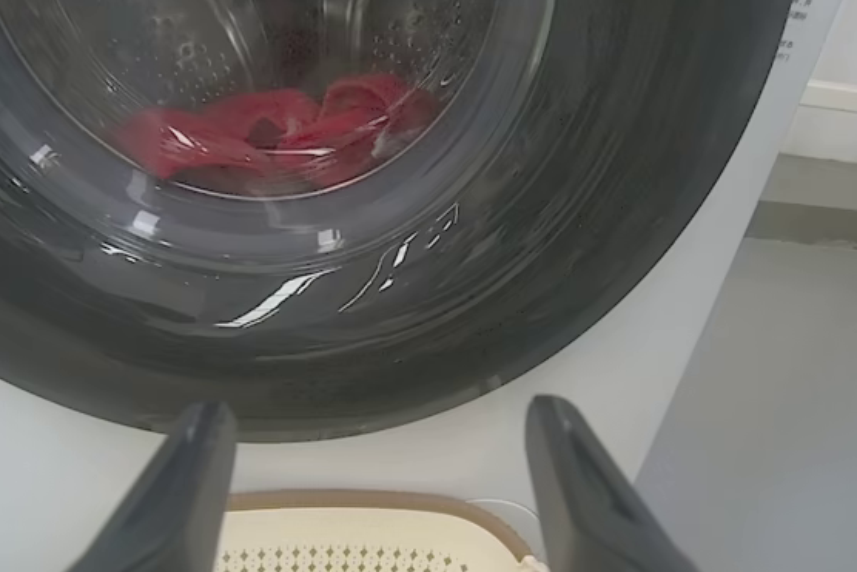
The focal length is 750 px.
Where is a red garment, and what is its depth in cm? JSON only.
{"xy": [273, 134], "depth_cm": 47.3}
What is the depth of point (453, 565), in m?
0.553
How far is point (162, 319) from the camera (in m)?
0.407
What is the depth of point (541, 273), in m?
0.383
